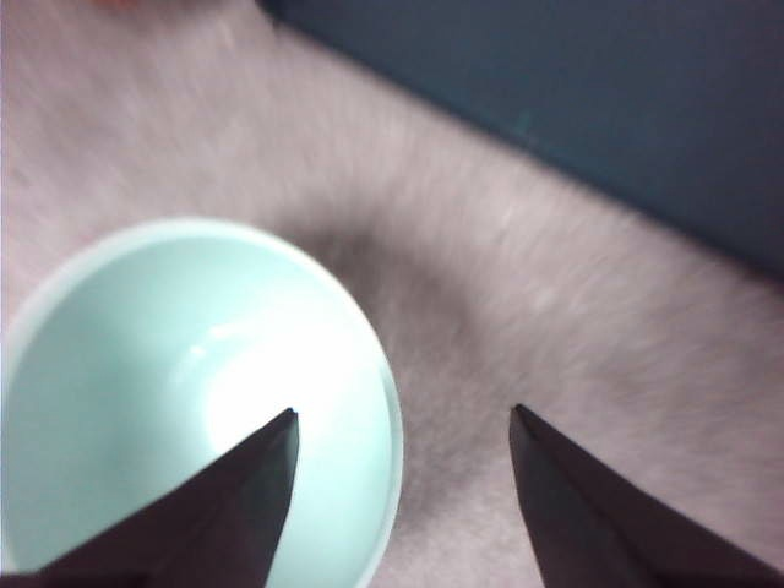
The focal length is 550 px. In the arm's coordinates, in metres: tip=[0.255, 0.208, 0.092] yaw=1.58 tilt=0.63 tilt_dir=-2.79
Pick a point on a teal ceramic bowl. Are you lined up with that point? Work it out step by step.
Teal ceramic bowl: pixel (180, 331)
Spot straight below the gripper: (449, 422)
Offset right in the image ≈ -0.091 m
Offset up in the image ≈ 0.030 m
Image right, in the arm's axes = (cos(yaw), sin(yaw)) = (cos(1.58), sin(1.58)) = (-0.009, 1.000)
Image up, in the arm's axes = (-sin(yaw), cos(yaw)) = (-1.000, -0.009)
Move = offset right × image right + offset up × image up = -0.091 × (-0.009, 1.000) + 0.030 × (-1.000, -0.009) = (-0.029, -0.091) m
Goal = tip + move = (0.255, 0.208) + (-0.029, -0.091) = (0.226, 0.117) m
Length of the move = √((-0.029)² + (-0.091)²) = 0.096 m
Lined up (within 0.02 m)? 0.096 ≥ 0.02, so no
